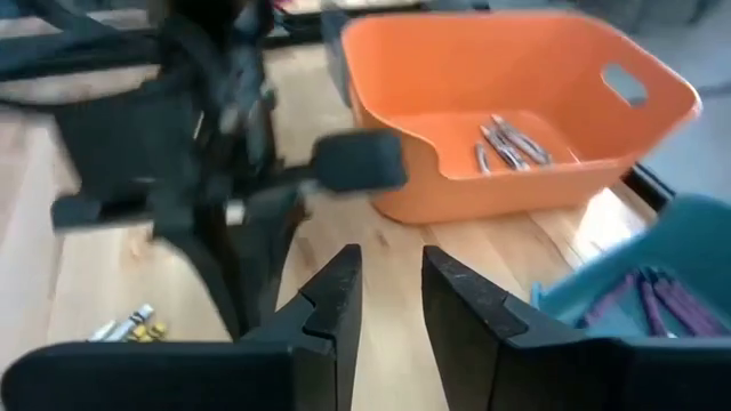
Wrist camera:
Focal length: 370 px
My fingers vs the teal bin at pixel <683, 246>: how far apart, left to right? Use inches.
Roughly 9.6 in to the right.
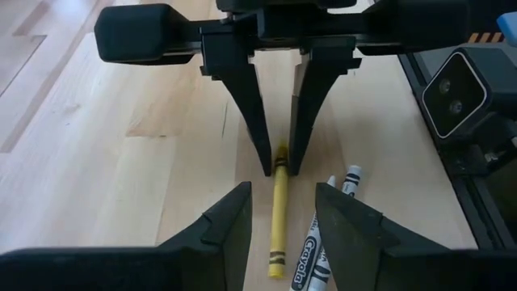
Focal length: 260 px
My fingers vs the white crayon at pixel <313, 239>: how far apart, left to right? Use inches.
Roughly 0.7 in to the right.
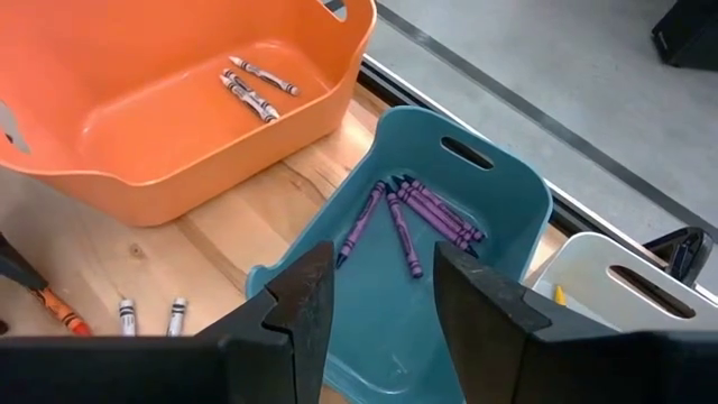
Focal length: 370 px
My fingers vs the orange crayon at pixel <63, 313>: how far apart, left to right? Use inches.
Roughly 9.1 in to the left.
